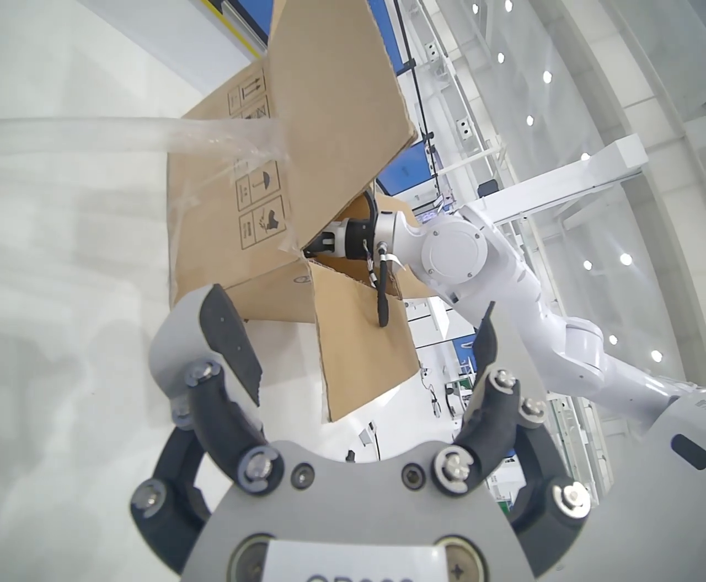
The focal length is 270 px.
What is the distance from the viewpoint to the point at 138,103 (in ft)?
0.930

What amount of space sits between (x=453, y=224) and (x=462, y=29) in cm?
768.3

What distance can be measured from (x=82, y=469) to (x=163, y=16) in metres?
1.956

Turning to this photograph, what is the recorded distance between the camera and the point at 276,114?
0.219m

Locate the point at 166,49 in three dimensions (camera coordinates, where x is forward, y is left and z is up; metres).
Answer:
(1.139, 0.913, 1.142)

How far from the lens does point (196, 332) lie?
0.079 meters

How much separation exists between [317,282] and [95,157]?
0.811 ft

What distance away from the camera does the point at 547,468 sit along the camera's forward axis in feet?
0.224

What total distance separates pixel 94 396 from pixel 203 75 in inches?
71.17

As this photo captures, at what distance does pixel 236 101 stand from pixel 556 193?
6.077 metres

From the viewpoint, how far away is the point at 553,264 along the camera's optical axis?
233.77 inches

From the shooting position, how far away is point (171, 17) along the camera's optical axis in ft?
3.988

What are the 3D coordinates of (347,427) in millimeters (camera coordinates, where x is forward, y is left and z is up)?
(477, 20, -250)

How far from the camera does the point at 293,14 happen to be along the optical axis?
0.197 metres

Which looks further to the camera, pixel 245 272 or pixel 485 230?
pixel 485 230

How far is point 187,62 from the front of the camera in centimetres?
125.3

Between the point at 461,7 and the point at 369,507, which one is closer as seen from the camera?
the point at 369,507

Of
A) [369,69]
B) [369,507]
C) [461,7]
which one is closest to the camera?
[369,507]

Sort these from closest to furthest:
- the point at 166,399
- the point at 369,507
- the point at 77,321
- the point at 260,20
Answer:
the point at 369,507 < the point at 77,321 < the point at 166,399 < the point at 260,20

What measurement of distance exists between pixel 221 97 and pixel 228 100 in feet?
0.040

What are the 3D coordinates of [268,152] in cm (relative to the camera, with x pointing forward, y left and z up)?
(22.0, 7.7, 11.8)

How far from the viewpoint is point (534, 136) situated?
5357 mm
